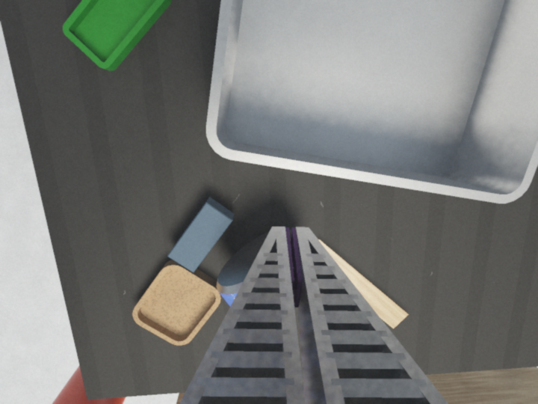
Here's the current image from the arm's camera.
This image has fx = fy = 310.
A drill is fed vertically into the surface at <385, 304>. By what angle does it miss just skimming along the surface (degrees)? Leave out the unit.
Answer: 90
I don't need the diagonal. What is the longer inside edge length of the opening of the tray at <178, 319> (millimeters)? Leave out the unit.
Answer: 70
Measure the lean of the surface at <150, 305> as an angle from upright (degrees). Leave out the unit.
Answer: 90
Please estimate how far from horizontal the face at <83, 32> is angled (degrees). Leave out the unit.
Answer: 0
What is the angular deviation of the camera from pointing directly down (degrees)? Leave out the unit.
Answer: 15
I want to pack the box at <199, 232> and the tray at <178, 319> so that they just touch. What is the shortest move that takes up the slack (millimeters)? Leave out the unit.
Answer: 6
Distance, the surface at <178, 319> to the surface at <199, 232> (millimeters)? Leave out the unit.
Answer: 110
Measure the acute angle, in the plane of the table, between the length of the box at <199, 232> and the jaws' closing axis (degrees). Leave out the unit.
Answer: 55
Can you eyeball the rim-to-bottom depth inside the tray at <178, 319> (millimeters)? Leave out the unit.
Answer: 10
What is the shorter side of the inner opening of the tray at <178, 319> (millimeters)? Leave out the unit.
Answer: 58
